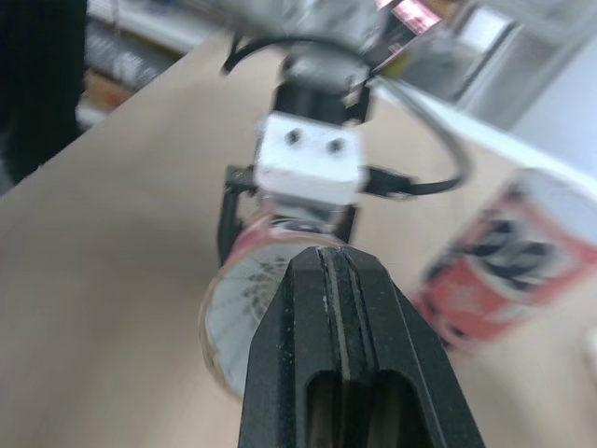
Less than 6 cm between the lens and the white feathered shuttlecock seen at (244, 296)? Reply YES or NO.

NO

